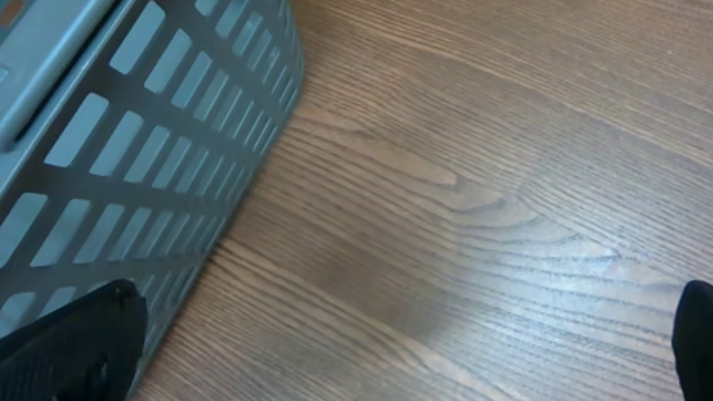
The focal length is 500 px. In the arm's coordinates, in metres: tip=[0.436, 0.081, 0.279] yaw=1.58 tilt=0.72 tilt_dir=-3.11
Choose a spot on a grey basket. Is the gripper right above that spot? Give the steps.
Grey basket: at (92, 140)
Where the gripper would land: (410, 281)
Offset right in the image ≈ -0.102 m
Offset up in the image ≈ 0.048 m
Image right, in the arm's axes = (cos(yaw), sin(yaw)) = (cos(1.58), sin(1.58)) = (-0.009, 1.000)
Image up, in the arm's axes = (-sin(yaw), cos(yaw)) = (-1.000, -0.009)
Move = offset right · image right + offset up · image up = -0.102 · (-0.009, 1.000) + 0.048 · (-1.000, -0.009) = (-0.047, -0.102) m
New position = tip + move = (0.436, 0.081) + (-0.047, -0.102) = (0.389, -0.021) m
Distance to move = √((-0.047)² + (-0.102)²) = 0.112 m
Lined up (within 0.02 m)? 0.112 ≥ 0.02, so no
